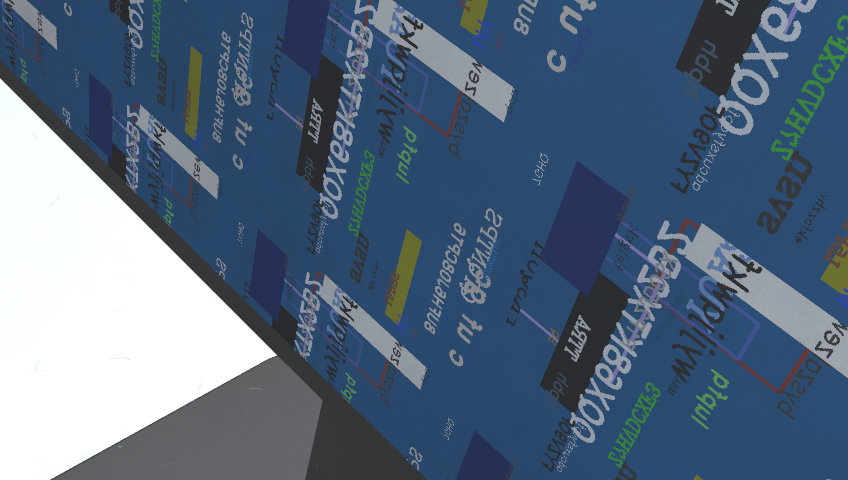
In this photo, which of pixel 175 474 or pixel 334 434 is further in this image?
pixel 175 474

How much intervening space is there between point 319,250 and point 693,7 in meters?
0.154

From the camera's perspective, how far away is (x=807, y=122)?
7.70 inches

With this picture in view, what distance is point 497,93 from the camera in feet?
0.813

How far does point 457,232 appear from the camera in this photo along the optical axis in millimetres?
276

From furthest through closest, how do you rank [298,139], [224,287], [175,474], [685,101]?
[175,474] > [224,287] > [298,139] > [685,101]

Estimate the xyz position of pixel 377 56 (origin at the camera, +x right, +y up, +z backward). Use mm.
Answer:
(-12, 47, -273)

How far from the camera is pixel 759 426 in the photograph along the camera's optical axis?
0.230 m

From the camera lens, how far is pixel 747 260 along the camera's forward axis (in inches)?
8.51

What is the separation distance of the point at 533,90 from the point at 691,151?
4.1cm

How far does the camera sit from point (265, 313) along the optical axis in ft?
1.189

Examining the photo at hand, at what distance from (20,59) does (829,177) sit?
33.2 centimetres

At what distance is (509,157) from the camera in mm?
253

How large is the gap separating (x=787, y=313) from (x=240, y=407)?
31.4 cm

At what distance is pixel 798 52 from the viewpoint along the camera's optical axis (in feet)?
0.629

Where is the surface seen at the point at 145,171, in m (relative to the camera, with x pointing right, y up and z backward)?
(-0.100, 0.025, -0.385)

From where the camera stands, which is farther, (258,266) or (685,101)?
(258,266)

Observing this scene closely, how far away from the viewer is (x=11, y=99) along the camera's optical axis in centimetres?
62.1

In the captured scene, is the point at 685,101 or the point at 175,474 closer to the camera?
the point at 685,101

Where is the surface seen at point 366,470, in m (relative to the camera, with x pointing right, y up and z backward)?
(-0.020, -0.080, -0.374)

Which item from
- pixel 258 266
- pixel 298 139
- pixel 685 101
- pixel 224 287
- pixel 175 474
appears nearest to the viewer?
pixel 685 101

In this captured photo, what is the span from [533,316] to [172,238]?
172mm

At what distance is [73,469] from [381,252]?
0.212 metres
